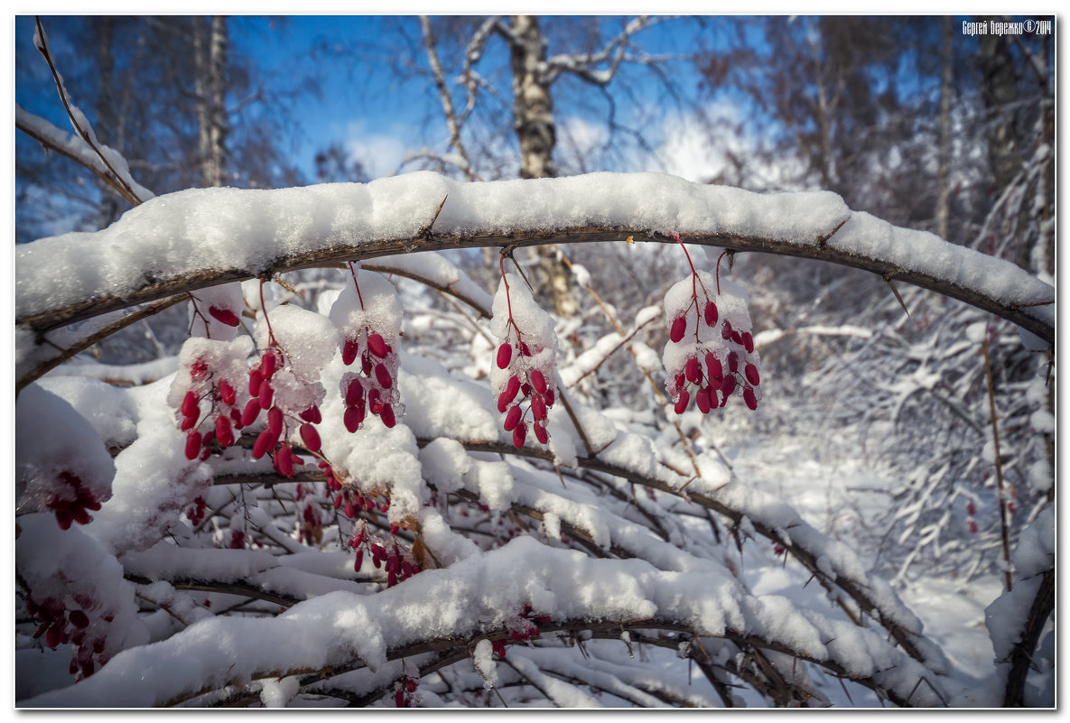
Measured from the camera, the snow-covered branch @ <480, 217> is 9 inches away.
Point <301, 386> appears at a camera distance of 8 inches.
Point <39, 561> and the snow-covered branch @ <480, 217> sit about 9 inches from each other.
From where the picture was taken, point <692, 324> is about 10 inches away.
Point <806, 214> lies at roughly 10 inches from the camera.
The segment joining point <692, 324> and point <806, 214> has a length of 3 inches.
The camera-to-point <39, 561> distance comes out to 9 inches.
